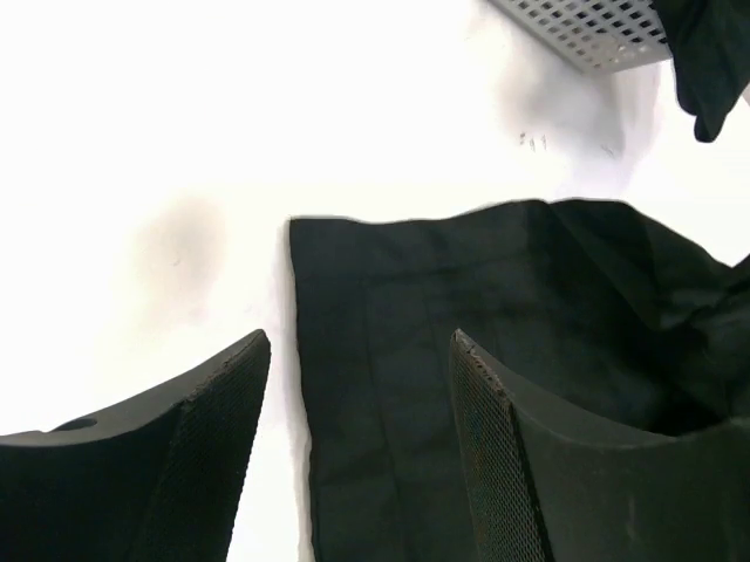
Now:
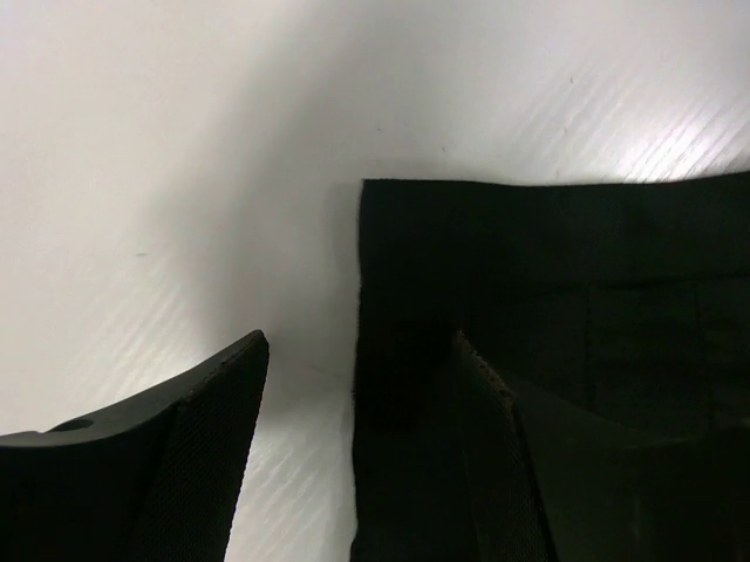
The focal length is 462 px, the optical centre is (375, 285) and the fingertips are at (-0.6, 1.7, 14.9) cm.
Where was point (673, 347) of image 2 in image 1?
[469, 304]
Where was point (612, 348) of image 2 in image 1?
[439, 308]
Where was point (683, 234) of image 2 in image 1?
[459, 244]
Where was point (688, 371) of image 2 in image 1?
[480, 318]
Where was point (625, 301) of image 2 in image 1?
[438, 281]
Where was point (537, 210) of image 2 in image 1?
[383, 235]
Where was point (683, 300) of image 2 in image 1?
[467, 278]
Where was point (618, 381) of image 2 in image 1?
[448, 327]
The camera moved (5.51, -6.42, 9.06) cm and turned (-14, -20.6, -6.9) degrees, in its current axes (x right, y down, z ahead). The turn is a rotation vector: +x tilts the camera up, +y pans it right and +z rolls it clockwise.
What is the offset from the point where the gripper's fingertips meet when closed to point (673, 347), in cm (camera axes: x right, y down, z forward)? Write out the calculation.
In image 1: (469, 304)
Lens distortion: small
Corrected for the turn = (469, 304) rotated by (14, 20.6, 6.9) degrees = (673, 207)
Disparity in y = 207 - 347 = -140 px
Pixels from centre = 207 - 285 = -78 px
Depth = (focal length * move down - pixels from centre * move ahead) / disparity = (462 * (-6.42) - (-78) * 9.06) / (-140) = (-2966.04 - (-706.68)) / (-140) = -2259.36 / (-140) = 16.1 cm
Right of the camera = (x - centre x) * depth / focal length = (673 - 375) * 16.1 / 462 = 10.4 cm
Down from the camera = (y - centre y) * depth / focal length = (347 - 285) * 16.1 / 462 = 2.2 cm
Offset = (right, down, depth) - fingertips = (10.4, 2.2, 16.1) - (-0.6, 1.7, 14.9) = (11.0, 0.5, 1.2) cm
Would the fingertips close on that exact spot? no
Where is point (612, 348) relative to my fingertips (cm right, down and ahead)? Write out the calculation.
In image 1: (439, 308)
Lens distortion: small
Corrected for the turn = (439, 308) rotated by (14, 20.6, 6.9) degrees = (633, 208)
Disparity in y = 208 - 348 = -140 px
Pixels from centre = 208 - 285 = -77 px
Depth = (focal length * move down - pixels from centre * move ahead) / disparity = (462 * (-6.42) - (-77) * 9.06) / (-140) = (-2966.04 - (-697.62)) / (-140) = -2268.42 / (-140) = 16.2 cm
Right of the camera = (x - centre x) * depth / focal length = (612 - 375) * 16.2 / 462 = 8.3 cm
Down from the camera = (y - centre y) * depth / focal length = (348 - 285) * 16.2 / 462 = 2.2 cm
Offset = (right, down, depth) - fingertips = (8.3, 2.2, 16.2) - (-0.6, 1.7, 14.9) = (8.9, 0.5, 1.3) cm
Would the fingertips close on that exact spot? no
